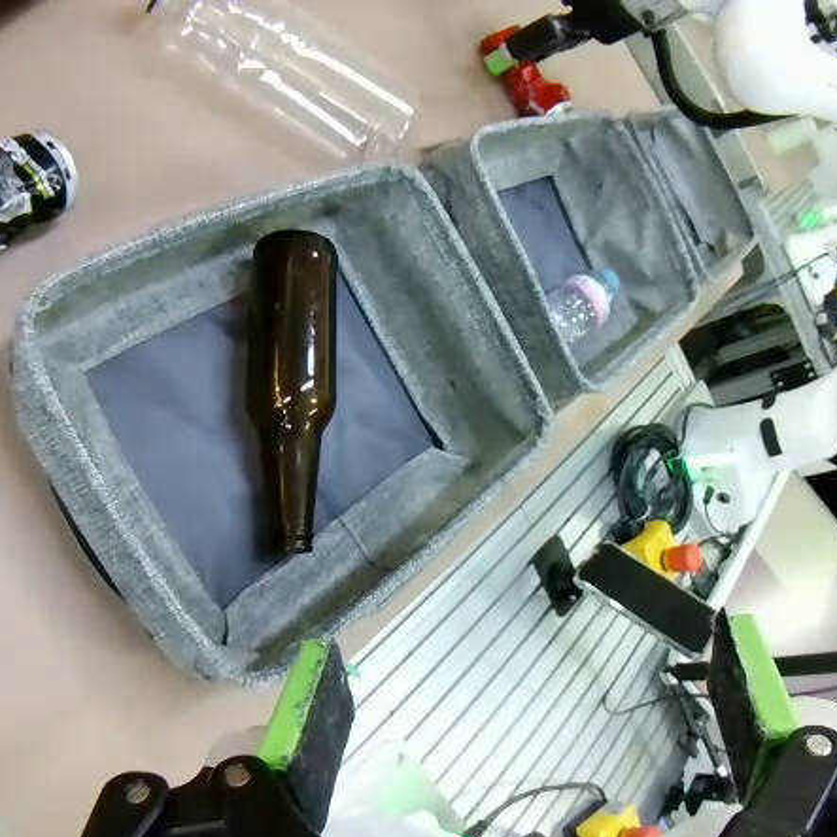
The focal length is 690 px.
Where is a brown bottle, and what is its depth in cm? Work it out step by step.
Pixel: (291, 307)
Opposite edges: (286, 552), (293, 231)
Span in pixels = √((293 - 286)² + (552 - 231)²) = 321 px
Actual span ≈ 19.6 cm
Depth = focal length × actual span / span in pixels = 690 × 19.6 / 321 = 42.1 cm
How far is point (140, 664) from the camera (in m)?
0.351
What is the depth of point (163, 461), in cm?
37.2
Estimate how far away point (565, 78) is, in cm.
78.7
